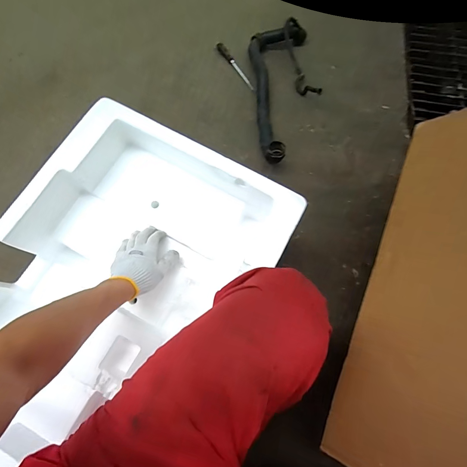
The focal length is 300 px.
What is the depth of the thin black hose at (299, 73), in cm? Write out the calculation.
Edge pixels: (290, 17), (318, 95)
True size ~ 29.1 cm
Size in the image = sqrt((318 - 290)**2 + (95 - 17)**2) = 83 px
Depth = focal length * true size / size in the image = 300 * 29.1 / 83 = 105.2 cm
